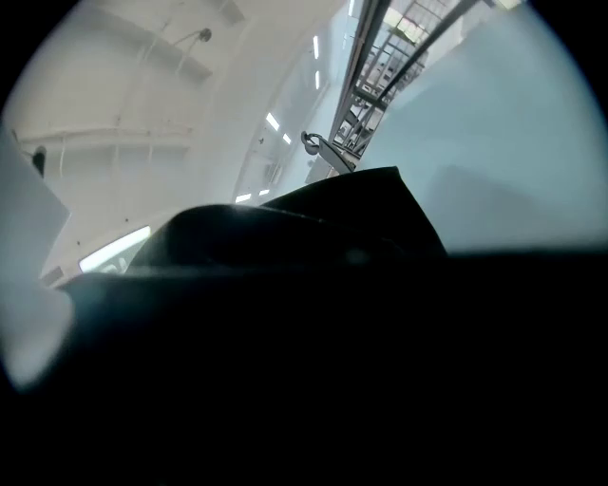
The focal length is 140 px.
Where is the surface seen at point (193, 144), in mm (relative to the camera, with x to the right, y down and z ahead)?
(-2114, -1820, 2034)

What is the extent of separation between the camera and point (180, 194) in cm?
245.7

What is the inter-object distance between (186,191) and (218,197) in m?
0.849

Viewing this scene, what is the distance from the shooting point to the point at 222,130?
1.939m

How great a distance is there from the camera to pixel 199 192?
8.001ft

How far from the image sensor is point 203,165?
7.256 ft

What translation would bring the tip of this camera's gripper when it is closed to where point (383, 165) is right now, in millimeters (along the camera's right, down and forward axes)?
(204, -239, 203)

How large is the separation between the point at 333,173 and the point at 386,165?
5.315 ft

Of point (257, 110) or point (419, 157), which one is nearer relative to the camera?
point (419, 157)

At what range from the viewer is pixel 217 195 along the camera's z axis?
2.438 m

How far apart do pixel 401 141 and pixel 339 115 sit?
1.183 meters

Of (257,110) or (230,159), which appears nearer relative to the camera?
(257,110)

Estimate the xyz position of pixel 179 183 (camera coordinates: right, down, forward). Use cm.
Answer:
(-260.4, -117.4, 232.0)

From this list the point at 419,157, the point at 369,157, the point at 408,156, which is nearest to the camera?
the point at 419,157

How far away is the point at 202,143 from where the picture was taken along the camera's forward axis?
80.16 inches

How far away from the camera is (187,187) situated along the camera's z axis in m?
2.406

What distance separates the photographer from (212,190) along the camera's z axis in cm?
240.3

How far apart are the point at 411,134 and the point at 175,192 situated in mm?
3669

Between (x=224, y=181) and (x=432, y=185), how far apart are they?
2890mm

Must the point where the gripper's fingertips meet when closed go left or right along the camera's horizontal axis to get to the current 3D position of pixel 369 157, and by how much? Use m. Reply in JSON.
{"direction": "right", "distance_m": 0.237}

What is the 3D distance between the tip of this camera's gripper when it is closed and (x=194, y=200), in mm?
3436

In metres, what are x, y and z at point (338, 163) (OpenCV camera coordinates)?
(0.267, -0.592, 1.024)

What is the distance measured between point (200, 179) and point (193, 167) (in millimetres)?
314

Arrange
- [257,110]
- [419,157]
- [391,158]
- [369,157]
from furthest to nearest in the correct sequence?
[257,110]
[369,157]
[391,158]
[419,157]

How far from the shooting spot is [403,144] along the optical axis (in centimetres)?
24.3
